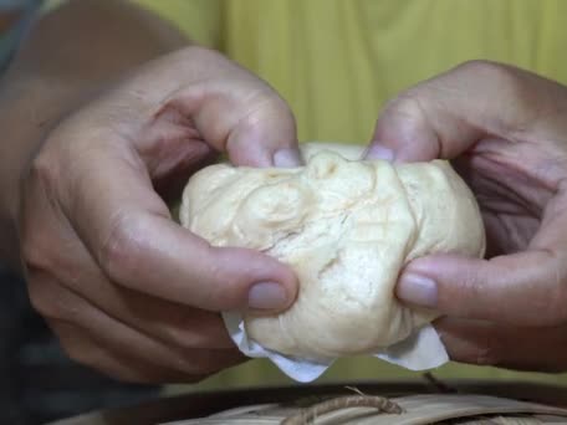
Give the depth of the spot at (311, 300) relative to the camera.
0.504 meters
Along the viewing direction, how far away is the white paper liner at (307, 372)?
0.529 meters
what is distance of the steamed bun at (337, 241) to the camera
0.507 meters
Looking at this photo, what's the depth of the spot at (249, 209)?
0.509 meters
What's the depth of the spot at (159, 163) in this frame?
0.565 meters
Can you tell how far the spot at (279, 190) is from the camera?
0.508 meters
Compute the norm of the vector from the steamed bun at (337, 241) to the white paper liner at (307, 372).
0.050 meters
